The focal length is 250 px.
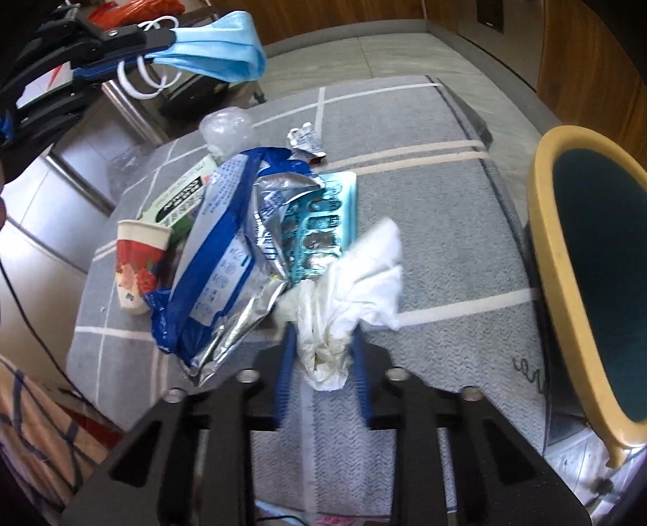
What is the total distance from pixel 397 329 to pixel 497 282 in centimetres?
6.4

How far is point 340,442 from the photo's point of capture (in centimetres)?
10.5

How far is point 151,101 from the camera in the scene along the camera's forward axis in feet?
1.995

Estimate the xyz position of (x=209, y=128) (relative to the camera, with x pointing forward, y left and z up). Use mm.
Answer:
(189, 108, 130)

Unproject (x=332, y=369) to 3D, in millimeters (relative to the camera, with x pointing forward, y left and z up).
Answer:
(107, -4, -46)

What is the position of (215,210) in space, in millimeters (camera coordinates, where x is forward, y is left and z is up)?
(158, 76, 40)

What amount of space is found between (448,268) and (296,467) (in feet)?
0.461

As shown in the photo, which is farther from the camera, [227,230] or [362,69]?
[362,69]

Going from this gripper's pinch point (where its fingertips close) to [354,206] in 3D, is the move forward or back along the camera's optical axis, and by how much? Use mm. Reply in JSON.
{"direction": "forward", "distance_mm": 29}

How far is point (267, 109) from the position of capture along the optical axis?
0.271 m

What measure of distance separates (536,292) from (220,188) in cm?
21.7

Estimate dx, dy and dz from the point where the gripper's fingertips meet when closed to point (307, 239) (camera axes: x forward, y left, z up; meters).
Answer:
(0.023, 0.012, 0.054)

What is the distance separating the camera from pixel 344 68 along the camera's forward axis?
2.495 feet

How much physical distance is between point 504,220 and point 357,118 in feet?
0.537

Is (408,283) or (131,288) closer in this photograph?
(408,283)

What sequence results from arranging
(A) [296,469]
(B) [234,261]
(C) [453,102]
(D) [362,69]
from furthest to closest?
(D) [362,69]
(C) [453,102]
(B) [234,261]
(A) [296,469]

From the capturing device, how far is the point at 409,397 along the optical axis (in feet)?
0.206

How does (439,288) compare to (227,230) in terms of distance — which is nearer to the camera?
(439,288)

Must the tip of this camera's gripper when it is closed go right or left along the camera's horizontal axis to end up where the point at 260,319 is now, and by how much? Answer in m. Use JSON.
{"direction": "left", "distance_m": 0.036}

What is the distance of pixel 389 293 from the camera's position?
111mm

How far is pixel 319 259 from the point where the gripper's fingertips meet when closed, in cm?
4.5

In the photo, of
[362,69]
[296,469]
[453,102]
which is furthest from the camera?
[362,69]

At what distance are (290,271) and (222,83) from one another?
2.610ft

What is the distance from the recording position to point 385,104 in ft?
0.684

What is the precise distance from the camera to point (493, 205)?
0.134m

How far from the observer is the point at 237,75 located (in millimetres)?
112
